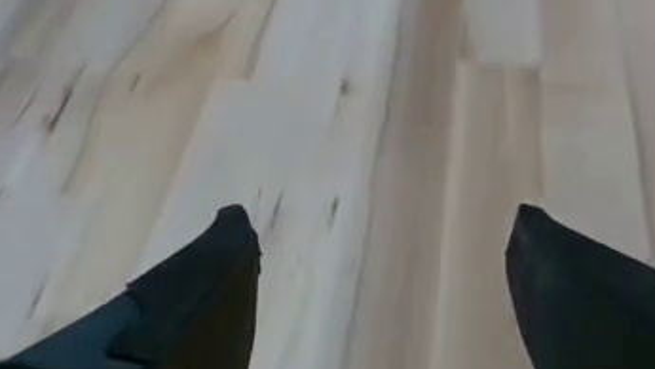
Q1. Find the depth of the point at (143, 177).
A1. 30.5 centimetres

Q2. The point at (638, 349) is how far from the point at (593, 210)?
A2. 22.2 centimetres

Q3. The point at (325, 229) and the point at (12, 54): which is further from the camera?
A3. the point at (12, 54)

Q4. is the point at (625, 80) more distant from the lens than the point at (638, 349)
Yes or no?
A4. yes

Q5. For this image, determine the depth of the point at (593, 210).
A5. 27.6 centimetres

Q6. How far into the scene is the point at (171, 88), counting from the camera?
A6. 33.9 centimetres

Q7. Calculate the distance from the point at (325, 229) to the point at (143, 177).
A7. 9.6 centimetres

